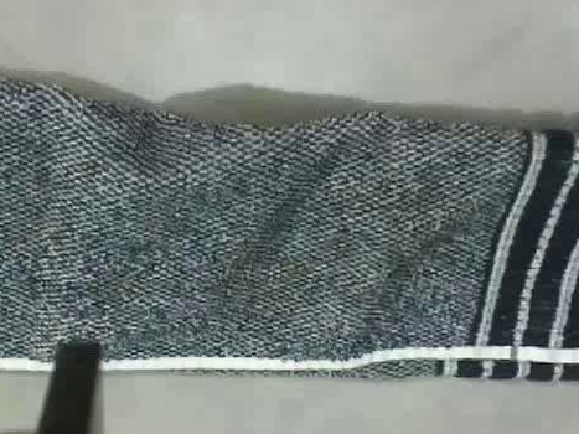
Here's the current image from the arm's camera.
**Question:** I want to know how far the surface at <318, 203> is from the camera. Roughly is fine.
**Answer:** It's roughly 44 centimetres from the lens.

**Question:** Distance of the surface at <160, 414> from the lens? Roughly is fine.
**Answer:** Its depth is about 50 centimetres.

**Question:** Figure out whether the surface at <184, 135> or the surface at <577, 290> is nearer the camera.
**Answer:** Pretty sure it's the surface at <184, 135>.

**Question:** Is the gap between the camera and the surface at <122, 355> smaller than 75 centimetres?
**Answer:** yes

